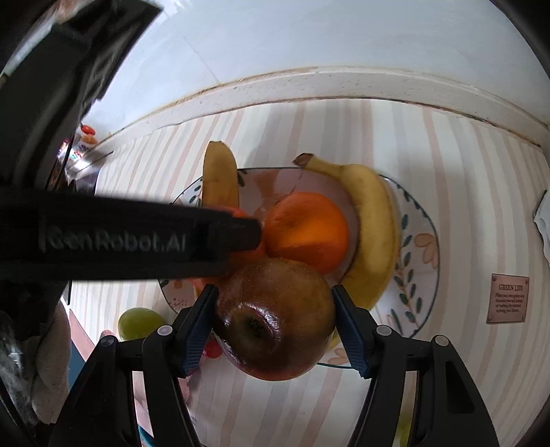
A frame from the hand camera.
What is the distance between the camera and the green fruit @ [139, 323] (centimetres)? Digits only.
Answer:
18.2
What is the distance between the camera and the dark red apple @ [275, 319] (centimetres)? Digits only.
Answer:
8.0
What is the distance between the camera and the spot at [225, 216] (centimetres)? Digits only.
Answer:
10.2
